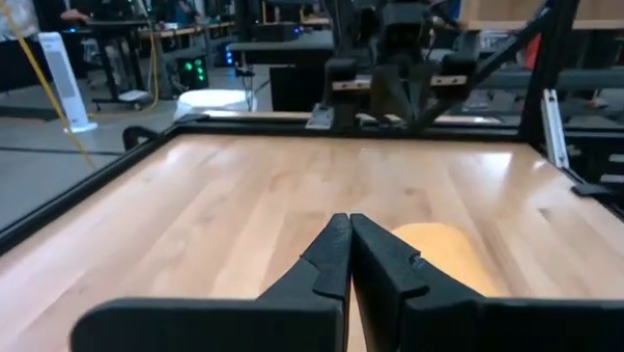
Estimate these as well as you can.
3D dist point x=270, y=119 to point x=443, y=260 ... 57cm.
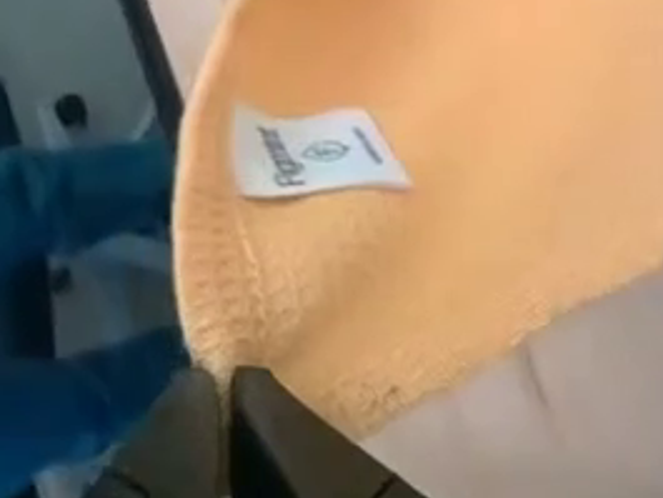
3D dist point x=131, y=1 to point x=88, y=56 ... 131cm.
